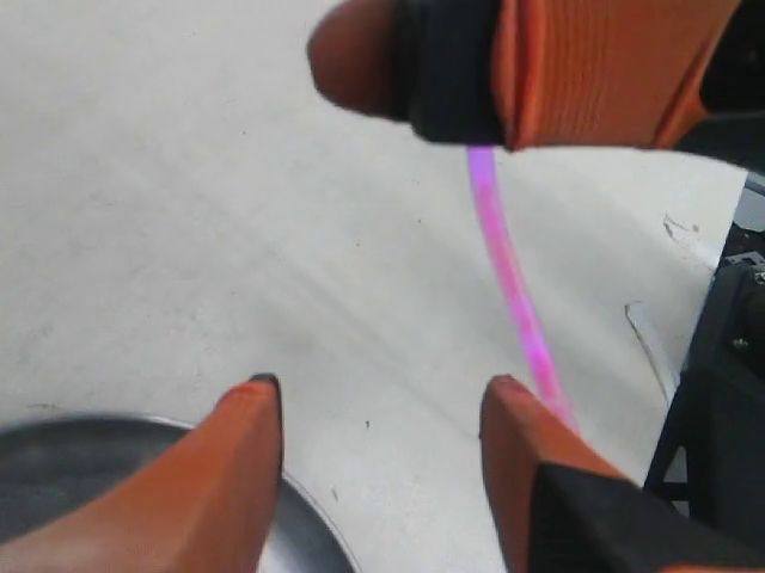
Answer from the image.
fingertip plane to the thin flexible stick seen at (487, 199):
286 mm.
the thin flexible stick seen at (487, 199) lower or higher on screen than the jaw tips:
Higher.
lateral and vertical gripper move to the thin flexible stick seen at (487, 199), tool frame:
70 mm to the right and 30 mm down.
